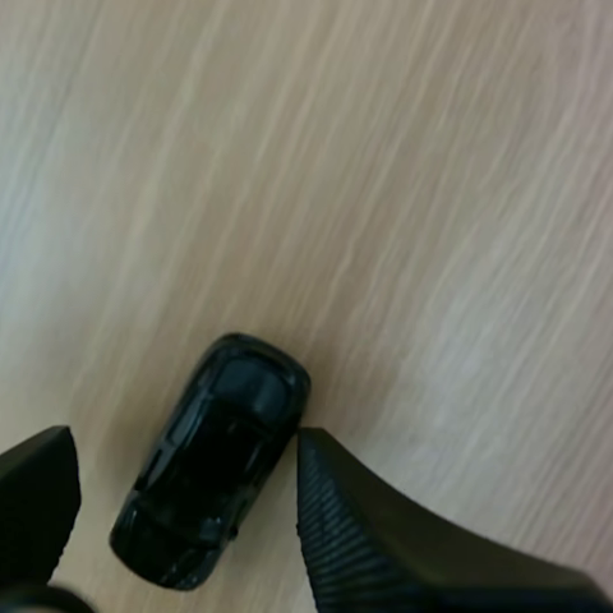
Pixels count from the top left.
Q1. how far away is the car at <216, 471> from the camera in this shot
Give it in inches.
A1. 5 in

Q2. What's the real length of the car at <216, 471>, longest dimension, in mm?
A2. 66 mm

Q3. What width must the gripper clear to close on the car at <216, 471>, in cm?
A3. 3 cm

